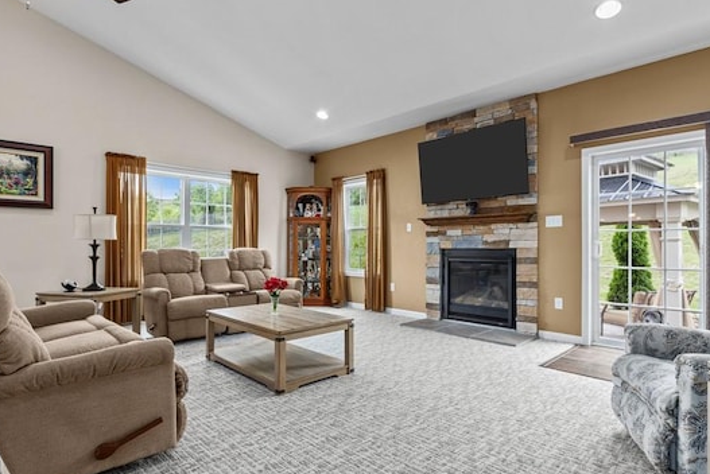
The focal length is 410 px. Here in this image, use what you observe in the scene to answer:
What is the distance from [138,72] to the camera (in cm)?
552

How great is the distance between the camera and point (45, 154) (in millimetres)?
4743

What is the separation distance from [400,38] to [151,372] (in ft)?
11.9

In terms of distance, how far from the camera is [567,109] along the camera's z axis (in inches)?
174

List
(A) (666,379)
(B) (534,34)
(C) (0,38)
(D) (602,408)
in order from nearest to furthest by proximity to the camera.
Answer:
(A) (666,379) → (D) (602,408) → (B) (534,34) → (C) (0,38)

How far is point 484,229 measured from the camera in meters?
5.12

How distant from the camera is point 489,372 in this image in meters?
3.33

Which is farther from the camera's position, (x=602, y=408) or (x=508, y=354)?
(x=508, y=354)

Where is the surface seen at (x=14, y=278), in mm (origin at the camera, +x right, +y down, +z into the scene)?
(-3758, 456, 4507)

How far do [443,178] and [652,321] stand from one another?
272 cm

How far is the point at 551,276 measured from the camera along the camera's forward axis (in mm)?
4528

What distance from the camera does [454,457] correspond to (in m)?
1.98

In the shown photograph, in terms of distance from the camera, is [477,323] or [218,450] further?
[477,323]

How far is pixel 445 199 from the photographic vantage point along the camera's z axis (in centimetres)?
539

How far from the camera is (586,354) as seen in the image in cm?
387

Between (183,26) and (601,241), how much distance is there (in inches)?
195

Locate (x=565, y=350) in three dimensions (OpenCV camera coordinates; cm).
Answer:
(205, 112, 401)

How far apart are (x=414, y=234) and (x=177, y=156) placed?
3.55 metres

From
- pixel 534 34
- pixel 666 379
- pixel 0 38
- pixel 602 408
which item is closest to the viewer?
pixel 666 379

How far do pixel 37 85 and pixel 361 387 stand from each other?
195 inches

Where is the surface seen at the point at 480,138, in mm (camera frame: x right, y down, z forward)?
(1496, -1178, 5012)

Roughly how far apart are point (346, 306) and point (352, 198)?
5.98 ft

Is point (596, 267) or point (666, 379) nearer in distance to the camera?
point (666, 379)
